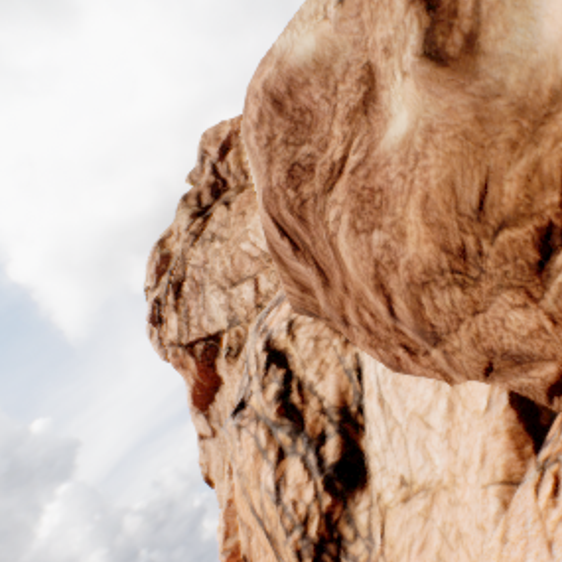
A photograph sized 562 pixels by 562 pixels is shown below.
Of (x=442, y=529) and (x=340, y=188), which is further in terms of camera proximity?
(x=340, y=188)

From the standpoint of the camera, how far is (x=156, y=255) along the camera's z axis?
134 ft

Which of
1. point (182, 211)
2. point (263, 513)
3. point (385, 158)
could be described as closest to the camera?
point (385, 158)

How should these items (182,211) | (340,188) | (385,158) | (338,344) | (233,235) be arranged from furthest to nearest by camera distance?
(182,211), (233,235), (338,344), (340,188), (385,158)

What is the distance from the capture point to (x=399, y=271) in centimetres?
1053

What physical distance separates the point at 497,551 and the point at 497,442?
5.20 feet

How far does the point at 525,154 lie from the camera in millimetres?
7575

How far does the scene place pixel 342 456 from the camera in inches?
562

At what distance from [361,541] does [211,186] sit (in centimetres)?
3099

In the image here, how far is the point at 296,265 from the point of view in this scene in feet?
50.0

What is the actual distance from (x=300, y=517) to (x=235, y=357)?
1677 centimetres

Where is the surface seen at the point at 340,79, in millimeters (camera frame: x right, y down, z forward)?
(1149, -3733, 11662)

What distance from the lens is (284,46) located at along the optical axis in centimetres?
1278

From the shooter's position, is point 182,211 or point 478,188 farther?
point 182,211

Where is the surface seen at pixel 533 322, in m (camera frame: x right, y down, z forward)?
(3.45, 0.56, 8.17)

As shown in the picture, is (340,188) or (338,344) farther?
(338,344)

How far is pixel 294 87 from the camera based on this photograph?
41.6 feet

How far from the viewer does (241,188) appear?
129ft

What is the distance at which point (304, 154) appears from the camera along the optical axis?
13010 millimetres

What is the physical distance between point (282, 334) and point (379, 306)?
568 centimetres

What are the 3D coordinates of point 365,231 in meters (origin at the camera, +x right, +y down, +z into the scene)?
(1.54, -0.87, 11.06)

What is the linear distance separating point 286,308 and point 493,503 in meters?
9.27

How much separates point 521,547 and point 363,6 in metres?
8.47
